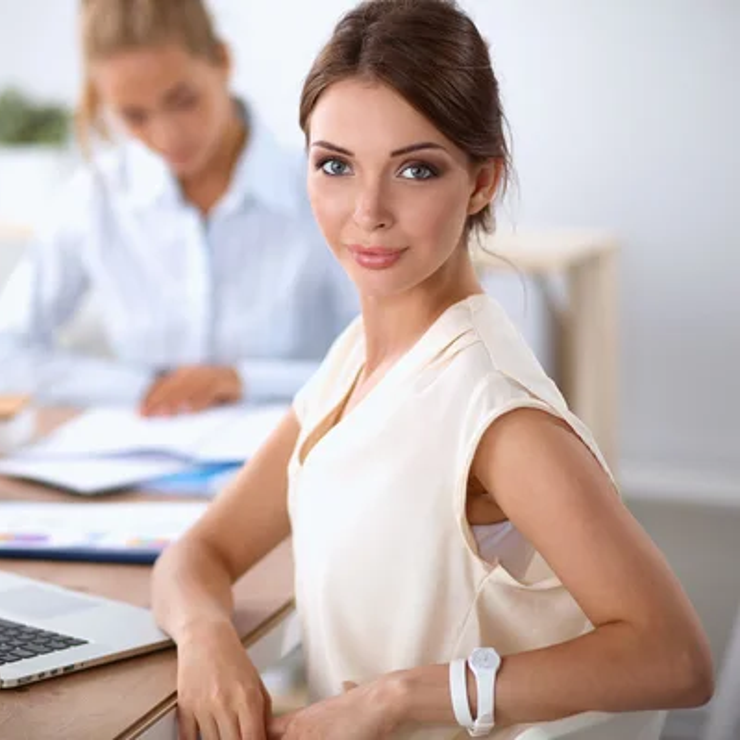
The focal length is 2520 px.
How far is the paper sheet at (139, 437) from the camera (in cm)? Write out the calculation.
Edges: (22, 453), (287, 407)
Physical size ≈ 28.6 cm
Size in pixels = √((287 - 22)² + (453 - 407)²) = 269 px
Depth = focal length × physical size / size in pixels = 2520 × 28.6 / 269 = 267.9 cm
